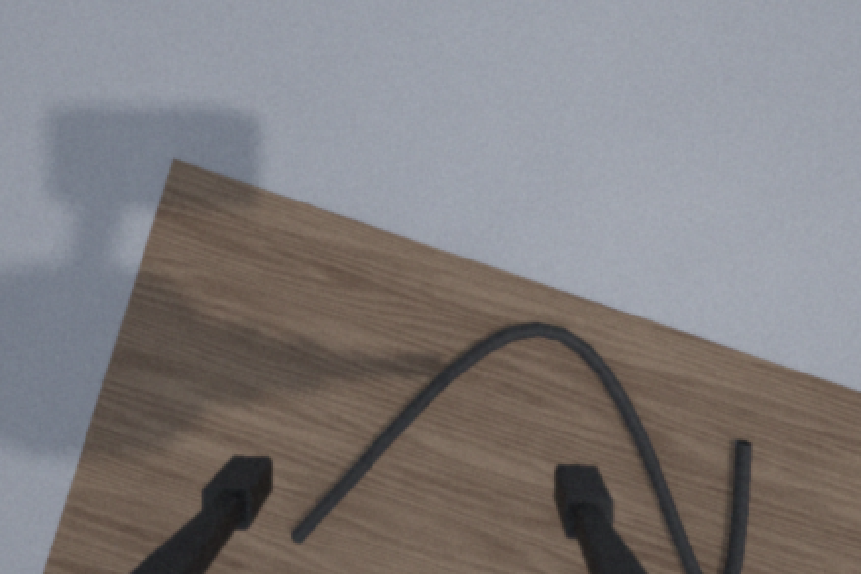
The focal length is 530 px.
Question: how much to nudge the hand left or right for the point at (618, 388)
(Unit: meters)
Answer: right 0.075 meters

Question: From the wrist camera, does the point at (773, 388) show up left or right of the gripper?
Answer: right

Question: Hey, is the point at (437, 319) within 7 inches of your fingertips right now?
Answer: yes

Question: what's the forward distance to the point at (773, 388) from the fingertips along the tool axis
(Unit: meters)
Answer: approx. 0.090 meters

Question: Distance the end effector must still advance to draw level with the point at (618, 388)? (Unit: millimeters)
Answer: approx. 84 millimeters

